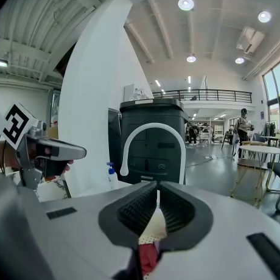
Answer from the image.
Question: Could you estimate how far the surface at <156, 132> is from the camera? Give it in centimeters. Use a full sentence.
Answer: From the lens, the surface at <156, 132> is about 62.8cm away.

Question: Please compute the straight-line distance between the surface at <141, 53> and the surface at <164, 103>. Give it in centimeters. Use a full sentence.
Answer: The surface at <141, 53> and the surface at <164, 103> sit about 605.6cm from each other.

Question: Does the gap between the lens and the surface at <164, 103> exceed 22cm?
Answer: Yes.

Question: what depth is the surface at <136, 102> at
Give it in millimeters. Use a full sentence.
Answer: The depth of the surface at <136, 102> is 605mm.

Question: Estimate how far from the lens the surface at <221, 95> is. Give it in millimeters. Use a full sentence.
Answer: The z-distance from the camera to the surface at <221, 95> is 3705mm.

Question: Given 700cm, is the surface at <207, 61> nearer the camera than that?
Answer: Yes.

